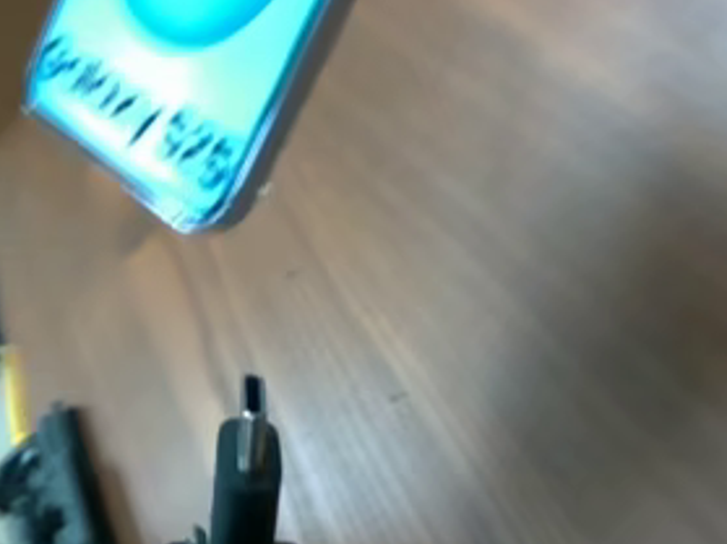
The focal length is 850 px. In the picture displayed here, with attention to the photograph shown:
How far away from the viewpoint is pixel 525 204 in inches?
15.24

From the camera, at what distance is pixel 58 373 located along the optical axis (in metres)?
0.579

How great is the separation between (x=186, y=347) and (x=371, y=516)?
17.4 centimetres

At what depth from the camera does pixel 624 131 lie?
0.371 m

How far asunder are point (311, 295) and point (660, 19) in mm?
206

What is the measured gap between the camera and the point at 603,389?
0.337 metres

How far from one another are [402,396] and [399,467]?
0.032 m

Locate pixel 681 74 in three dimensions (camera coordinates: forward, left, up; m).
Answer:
(0.363, -0.126, 0.080)

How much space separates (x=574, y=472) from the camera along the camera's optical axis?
33.2 cm

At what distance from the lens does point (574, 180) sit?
0.376 meters

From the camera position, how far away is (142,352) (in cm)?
52.6

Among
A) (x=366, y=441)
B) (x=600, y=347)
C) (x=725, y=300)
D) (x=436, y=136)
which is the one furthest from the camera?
(x=436, y=136)

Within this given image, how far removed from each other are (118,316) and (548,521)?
0.329m

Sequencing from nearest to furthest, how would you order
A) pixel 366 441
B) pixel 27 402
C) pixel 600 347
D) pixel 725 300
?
pixel 725 300 → pixel 600 347 → pixel 366 441 → pixel 27 402

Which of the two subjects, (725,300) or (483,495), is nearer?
(725,300)

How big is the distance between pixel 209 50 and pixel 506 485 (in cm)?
25.0

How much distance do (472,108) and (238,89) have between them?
0.297 m

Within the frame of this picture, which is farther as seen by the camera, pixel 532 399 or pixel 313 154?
pixel 313 154

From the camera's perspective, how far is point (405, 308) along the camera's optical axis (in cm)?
40.8

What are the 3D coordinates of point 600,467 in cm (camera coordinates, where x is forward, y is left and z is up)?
(32.7, -8.6, -7.2)

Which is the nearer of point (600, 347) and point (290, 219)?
point (600, 347)

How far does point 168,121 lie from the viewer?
0.148m

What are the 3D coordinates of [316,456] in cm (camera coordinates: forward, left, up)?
(41.1, 2.4, -9.0)
